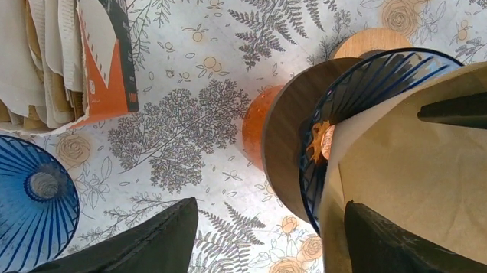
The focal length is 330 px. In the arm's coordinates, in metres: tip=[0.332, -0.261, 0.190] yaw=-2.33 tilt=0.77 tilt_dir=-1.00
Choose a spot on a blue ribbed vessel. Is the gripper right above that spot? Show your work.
Blue ribbed vessel: pixel (13, 194)
Going straight down, the gripper lands at: (231, 164)
Error right in the image ≈ -0.179 m
Error up in the image ≈ -0.019 m
Image right, in the arm's axes = (cos(yaw), sin(yaw)) = (cos(-2.33), sin(-2.33)) = (-0.688, -0.725)
Image up, in the arm's axes = (-sin(yaw), cos(yaw)) = (0.725, -0.688)
Move = error right × image right + error up × image up = -0.179 × (-0.688, -0.725) + (-0.019) × (0.725, -0.688) = (0.109, 0.143) m
New position = tip + move = (0.332, -0.261) + (0.109, 0.143) = (0.441, -0.118) m
Distance to move = √(0.109² + 0.143²) = 0.180 m
Lined up (within 0.02 m)? 0.180 ≥ 0.02, so no
